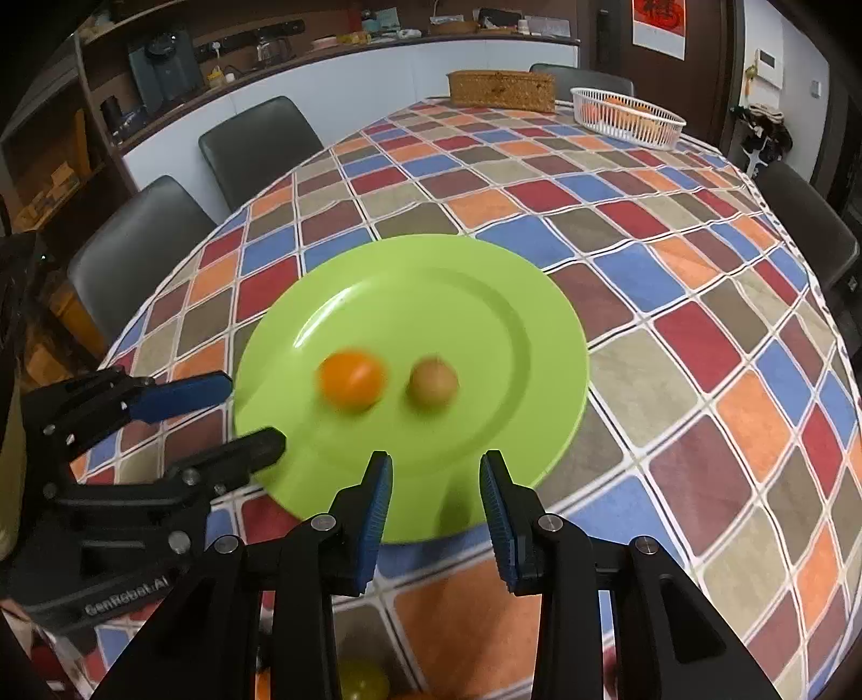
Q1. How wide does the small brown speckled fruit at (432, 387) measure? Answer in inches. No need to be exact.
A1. 1 in

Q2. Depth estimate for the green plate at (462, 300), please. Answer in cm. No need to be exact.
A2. 22 cm

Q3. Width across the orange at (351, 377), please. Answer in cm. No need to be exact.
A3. 4 cm

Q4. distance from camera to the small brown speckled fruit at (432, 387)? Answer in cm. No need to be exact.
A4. 17 cm

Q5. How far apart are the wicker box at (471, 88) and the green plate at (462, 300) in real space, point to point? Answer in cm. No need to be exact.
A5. 71 cm

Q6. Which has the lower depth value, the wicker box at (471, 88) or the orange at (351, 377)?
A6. the orange

